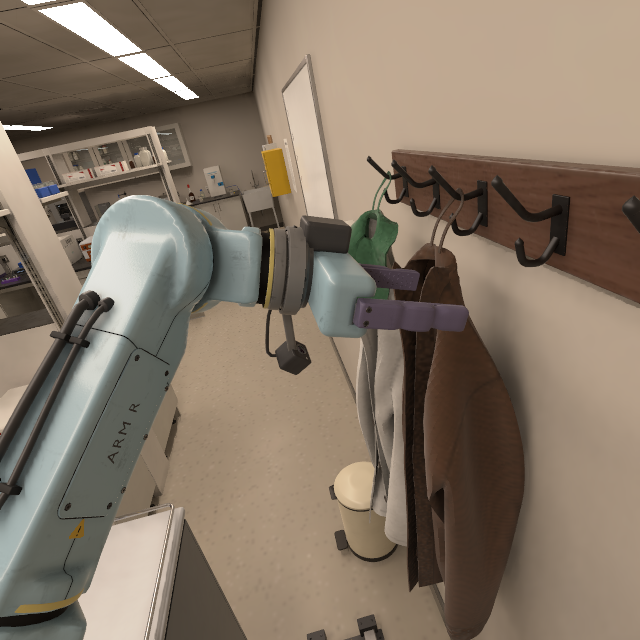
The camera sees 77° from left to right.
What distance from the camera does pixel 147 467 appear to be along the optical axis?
2.275 meters

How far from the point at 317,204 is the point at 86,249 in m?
3.335

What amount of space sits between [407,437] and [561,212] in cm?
41.1

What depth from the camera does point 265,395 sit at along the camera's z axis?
10.103 feet

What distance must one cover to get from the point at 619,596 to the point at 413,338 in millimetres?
385

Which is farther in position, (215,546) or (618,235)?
(215,546)

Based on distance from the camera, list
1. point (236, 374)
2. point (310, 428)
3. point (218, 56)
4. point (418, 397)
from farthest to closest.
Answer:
point (218, 56) → point (236, 374) → point (310, 428) → point (418, 397)

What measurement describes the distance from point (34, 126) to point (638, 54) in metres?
7.343

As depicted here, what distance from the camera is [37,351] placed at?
189.4cm

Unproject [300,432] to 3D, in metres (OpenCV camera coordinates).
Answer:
(-0.129, 0.743, 2.631)

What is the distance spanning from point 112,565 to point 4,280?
4.509 metres

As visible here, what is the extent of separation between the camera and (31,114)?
4670 mm

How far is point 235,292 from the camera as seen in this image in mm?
287

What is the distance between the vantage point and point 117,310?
248mm

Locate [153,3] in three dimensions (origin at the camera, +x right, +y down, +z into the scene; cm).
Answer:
(-88.3, -167.8, 211.4)

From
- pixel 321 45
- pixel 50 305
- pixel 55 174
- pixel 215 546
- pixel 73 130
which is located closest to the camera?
pixel 321 45

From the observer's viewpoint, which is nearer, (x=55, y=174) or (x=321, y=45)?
(x=321, y=45)

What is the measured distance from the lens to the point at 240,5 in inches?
96.27

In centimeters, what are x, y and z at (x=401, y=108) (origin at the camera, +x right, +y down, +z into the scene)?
(15.2, -39.4, 74.4)

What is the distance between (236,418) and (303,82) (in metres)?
2.173

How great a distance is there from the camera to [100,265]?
26.5 cm

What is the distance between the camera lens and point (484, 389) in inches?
22.25

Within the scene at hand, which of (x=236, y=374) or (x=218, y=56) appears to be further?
(x=218, y=56)
